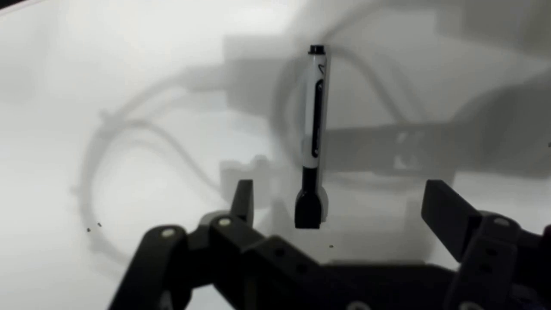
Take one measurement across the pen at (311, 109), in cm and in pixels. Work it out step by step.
Physical size ~ 12.2 cm
Endpoints: (308, 228), (313, 45)
Apparent size = sqrt((313 - 308)**2 + (228 - 45)**2) = 183 px
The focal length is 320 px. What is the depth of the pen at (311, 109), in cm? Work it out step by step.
Depth = focal length * physical size / apparent size = 320 * 12.2 / 183 = 21.3 cm
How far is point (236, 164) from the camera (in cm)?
21.4
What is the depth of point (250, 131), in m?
0.20
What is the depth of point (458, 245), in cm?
13.0
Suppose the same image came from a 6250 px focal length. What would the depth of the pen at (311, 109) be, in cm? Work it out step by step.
Depth = focal length * physical size / apparent size = 6250 * 12.2 / 183 = 416.7 cm
